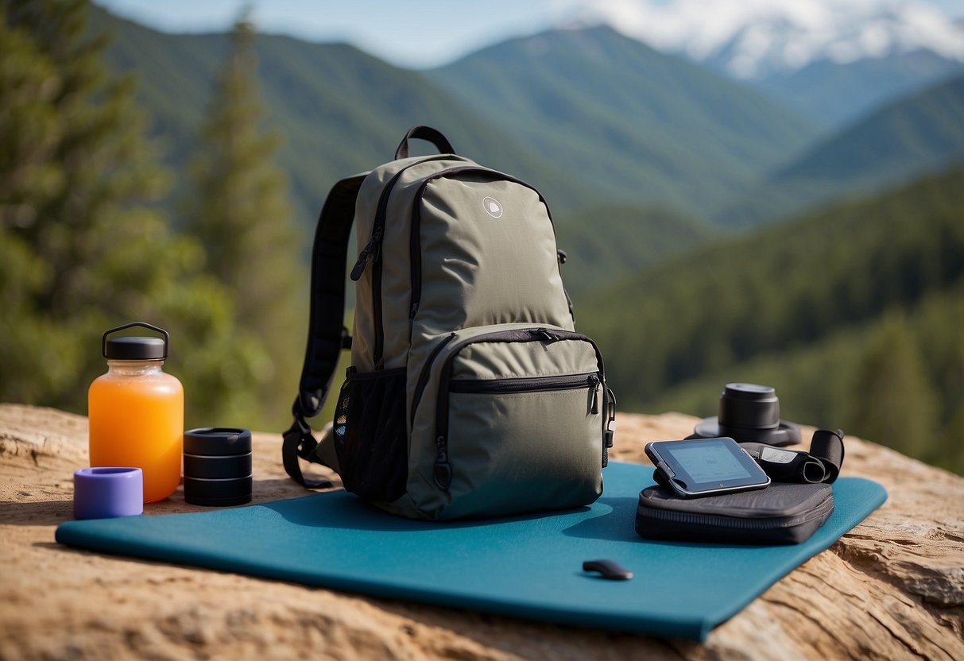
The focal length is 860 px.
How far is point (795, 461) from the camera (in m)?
2.457
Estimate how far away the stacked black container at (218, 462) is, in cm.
240.2
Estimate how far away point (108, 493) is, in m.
2.084
